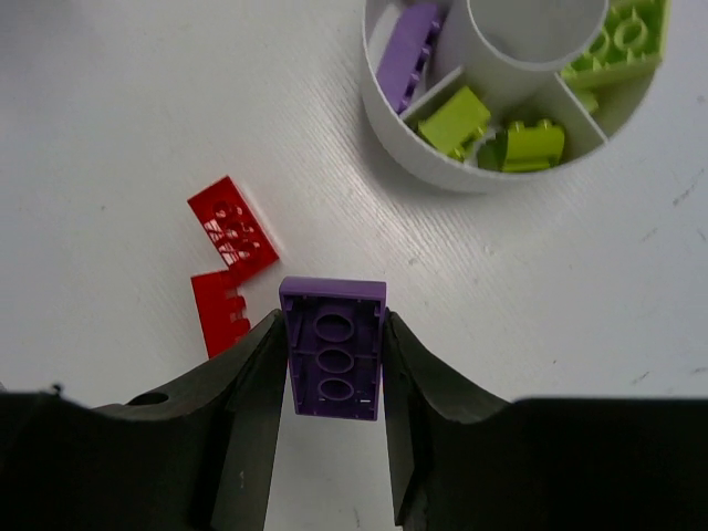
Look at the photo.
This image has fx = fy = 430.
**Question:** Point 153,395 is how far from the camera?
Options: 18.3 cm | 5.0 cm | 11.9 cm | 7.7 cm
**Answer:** 7.7 cm

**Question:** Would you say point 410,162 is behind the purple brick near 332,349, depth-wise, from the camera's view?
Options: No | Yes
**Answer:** Yes

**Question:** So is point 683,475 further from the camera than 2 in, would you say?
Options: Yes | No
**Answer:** No

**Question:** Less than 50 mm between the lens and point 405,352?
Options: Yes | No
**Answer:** No

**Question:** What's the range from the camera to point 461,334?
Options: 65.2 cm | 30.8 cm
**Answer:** 30.8 cm

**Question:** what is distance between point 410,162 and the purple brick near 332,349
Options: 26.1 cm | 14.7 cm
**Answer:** 14.7 cm

